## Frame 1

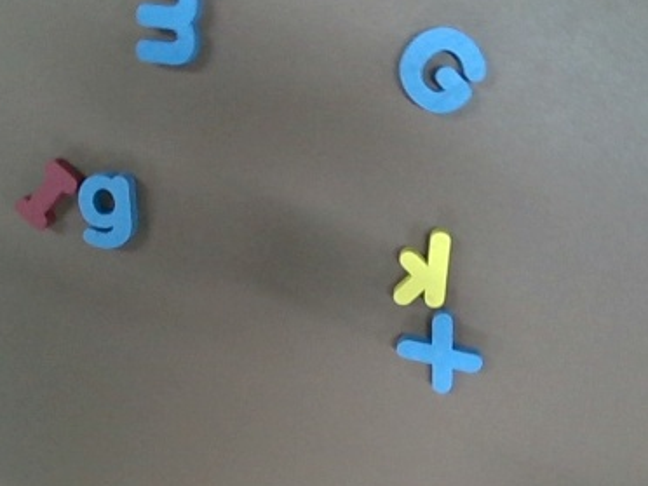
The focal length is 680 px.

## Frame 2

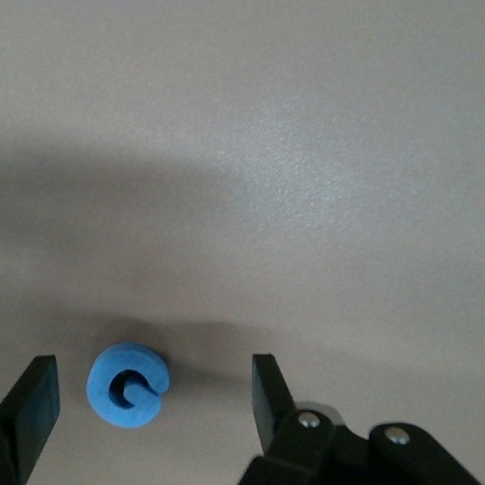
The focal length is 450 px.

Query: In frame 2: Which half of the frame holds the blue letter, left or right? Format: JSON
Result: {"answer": "left"}
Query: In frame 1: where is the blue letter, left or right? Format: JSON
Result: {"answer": "right"}
